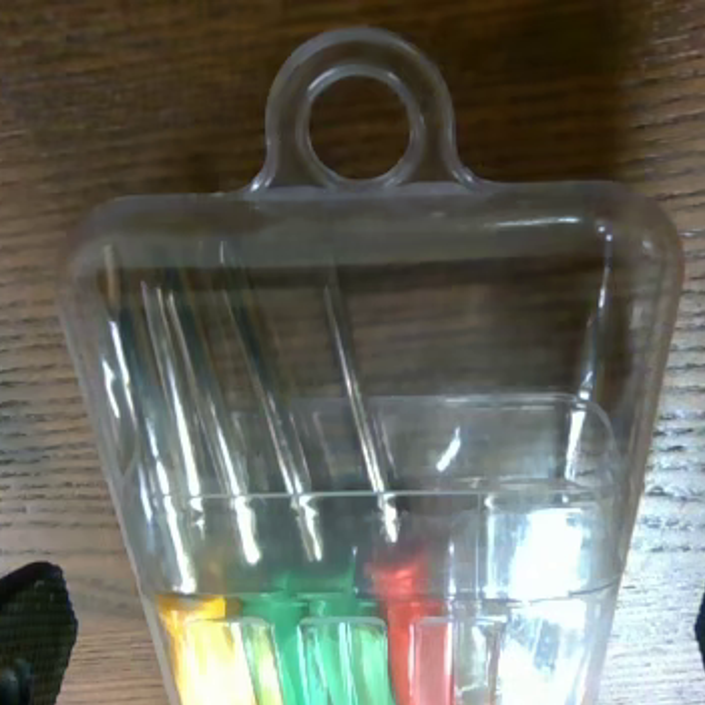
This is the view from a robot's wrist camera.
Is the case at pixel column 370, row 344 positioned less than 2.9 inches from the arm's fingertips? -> yes
